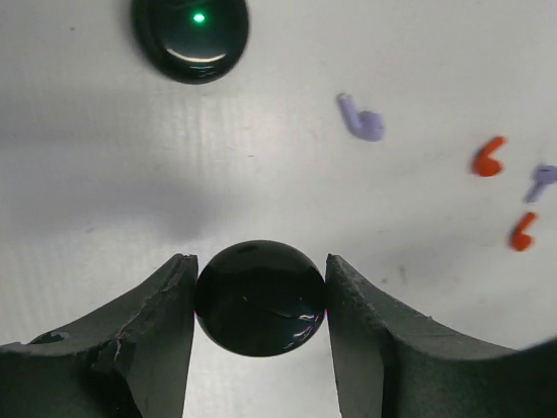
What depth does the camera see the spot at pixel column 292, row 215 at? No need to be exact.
In this image, the depth of the spot at pixel column 292, row 215 is roughly 22 centimetres.
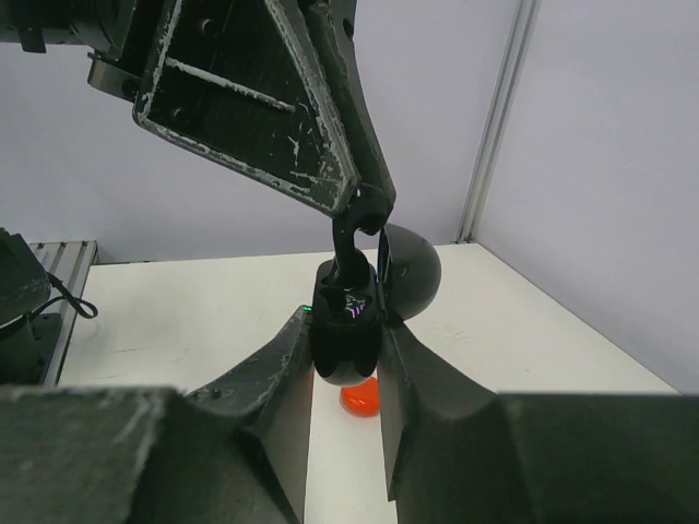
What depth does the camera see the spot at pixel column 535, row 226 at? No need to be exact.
In this image, the depth of the spot at pixel column 535, row 226 is roughly 77 centimetres.
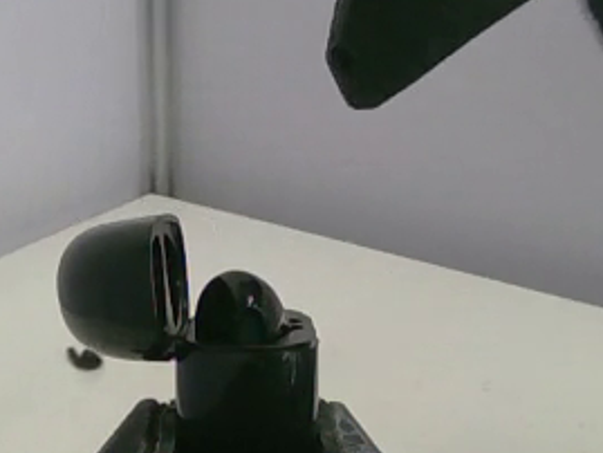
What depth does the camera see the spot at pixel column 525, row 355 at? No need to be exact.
In this image, the depth of the spot at pixel column 525, row 355 is roughly 66 centimetres.
